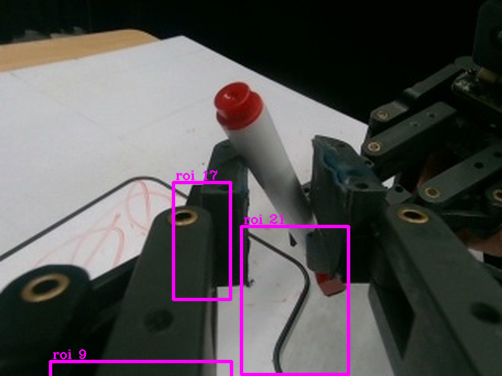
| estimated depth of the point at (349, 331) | 0.220 metres. |
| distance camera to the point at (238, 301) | 0.214 metres. |
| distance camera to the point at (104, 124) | 0.327 metres. |
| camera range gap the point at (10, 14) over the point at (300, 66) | 0.810 metres. |
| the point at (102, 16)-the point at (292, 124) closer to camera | The point at (292, 124). |
